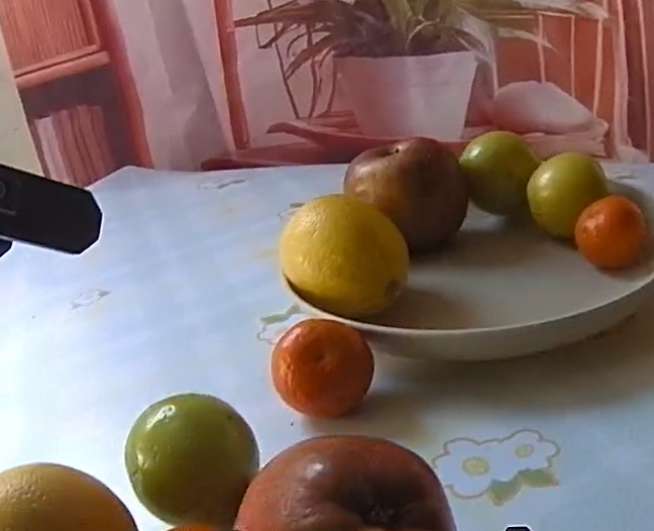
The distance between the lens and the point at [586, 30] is 58.8 cm.
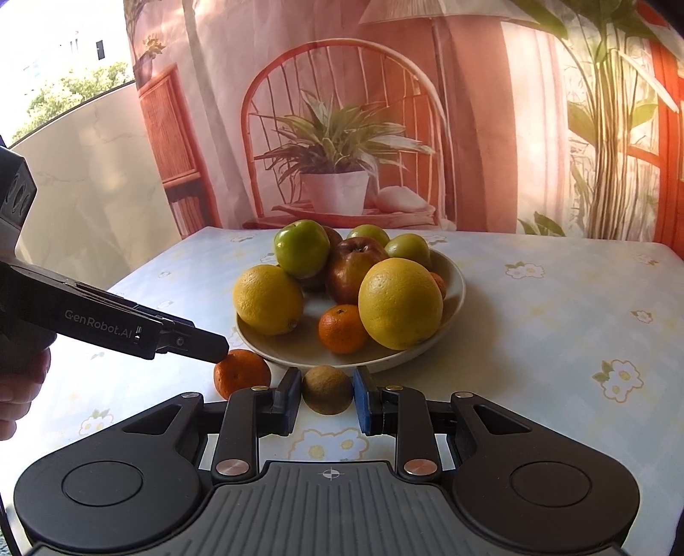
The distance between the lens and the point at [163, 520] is 3.8 cm.
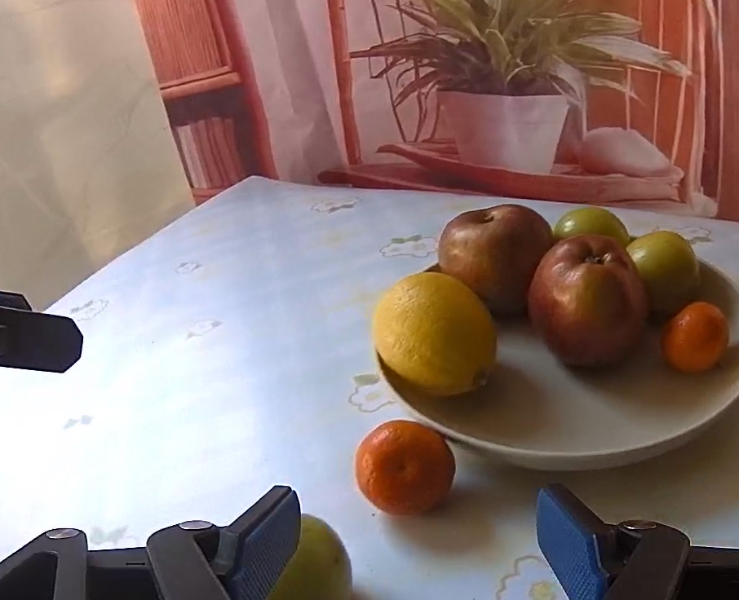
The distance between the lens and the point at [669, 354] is 26.2 cm.
